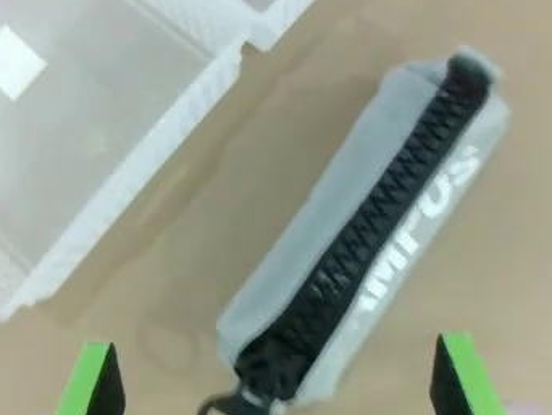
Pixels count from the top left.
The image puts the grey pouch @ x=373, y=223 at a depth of 0.266 metres.
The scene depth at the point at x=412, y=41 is 0.376 metres.
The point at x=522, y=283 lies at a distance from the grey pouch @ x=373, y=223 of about 0.149 metres.
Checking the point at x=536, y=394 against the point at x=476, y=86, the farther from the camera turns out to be the point at x=536, y=394.
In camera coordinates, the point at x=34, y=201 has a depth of 0.366 metres.
